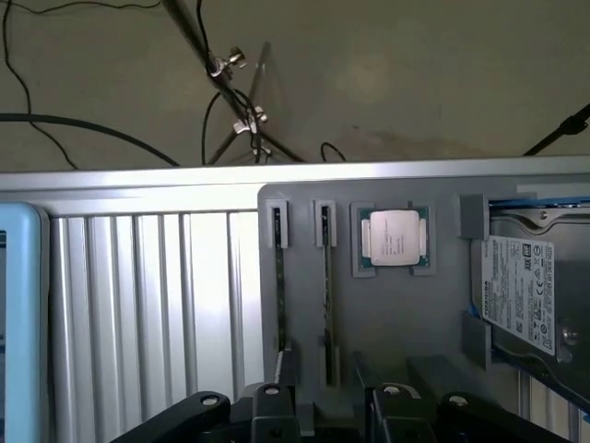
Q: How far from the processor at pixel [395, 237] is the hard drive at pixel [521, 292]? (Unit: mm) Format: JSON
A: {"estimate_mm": 89}
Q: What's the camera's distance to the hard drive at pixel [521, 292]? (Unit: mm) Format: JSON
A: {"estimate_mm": 219}
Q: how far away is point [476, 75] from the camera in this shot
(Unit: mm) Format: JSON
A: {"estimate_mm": 1160}
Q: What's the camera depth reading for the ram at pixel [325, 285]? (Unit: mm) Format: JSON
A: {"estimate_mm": 283}
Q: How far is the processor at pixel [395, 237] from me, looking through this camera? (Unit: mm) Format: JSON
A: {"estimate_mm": 275}
